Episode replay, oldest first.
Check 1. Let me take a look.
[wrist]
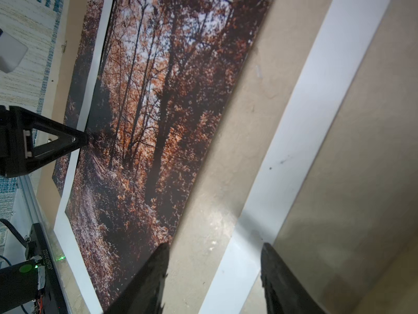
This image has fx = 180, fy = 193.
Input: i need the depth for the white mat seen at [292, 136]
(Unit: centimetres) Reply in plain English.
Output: In this image, the depth of the white mat seen at [292, 136] is roughly 10.4 cm.
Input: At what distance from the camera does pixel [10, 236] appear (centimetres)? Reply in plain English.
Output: From the lens, pixel [10, 236] is about 50.4 cm away.
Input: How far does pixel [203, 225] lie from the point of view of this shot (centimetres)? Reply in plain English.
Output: Along the camera's viewing axis, pixel [203, 225] is 14.0 cm out.
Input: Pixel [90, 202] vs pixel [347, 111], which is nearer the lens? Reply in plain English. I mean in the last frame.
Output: Of pixel [90, 202] and pixel [347, 111], the shallower in depth is pixel [347, 111].
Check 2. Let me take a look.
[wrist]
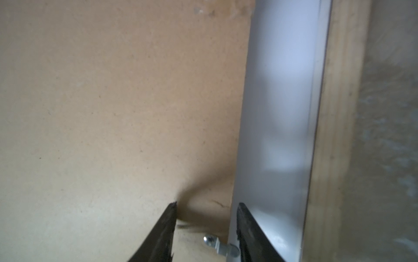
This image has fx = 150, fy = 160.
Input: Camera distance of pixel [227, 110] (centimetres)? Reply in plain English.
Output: From the lens, pixel [227, 110] is about 9.0 cm away.
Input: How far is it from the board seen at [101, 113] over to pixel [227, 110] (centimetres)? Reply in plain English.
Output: Pixel [227, 110] lies at a distance from the board seen at [101, 113] of about 8.8 cm.
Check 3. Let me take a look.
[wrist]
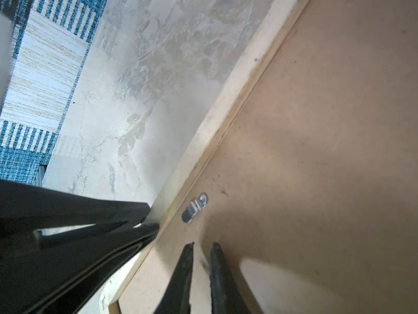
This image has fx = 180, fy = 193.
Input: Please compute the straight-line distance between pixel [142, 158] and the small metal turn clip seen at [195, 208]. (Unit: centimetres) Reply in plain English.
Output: Taking depth into account, pixel [142, 158] and the small metal turn clip seen at [195, 208] are 8.8 cm apart.
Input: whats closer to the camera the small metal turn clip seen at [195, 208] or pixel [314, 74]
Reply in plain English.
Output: Comparing how far the small metal turn clip seen at [195, 208] and pixel [314, 74] are from the camera, the nearer is pixel [314, 74].
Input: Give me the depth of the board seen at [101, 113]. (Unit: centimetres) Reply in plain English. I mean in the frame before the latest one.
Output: As far as I can tell, the board seen at [101, 113] is 10.4 cm from the camera.
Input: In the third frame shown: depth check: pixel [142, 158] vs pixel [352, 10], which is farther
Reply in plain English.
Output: Checking pixel [142, 158] against pixel [352, 10], the farther from the camera turns out to be pixel [142, 158].
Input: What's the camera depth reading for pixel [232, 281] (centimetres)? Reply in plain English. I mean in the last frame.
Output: Pixel [232, 281] sits 6.9 cm from the camera.
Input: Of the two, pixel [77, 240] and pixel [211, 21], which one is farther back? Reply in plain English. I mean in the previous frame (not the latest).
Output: Ranking pixel [77, 240] and pixel [211, 21] by depth, the farther comes out as pixel [77, 240].
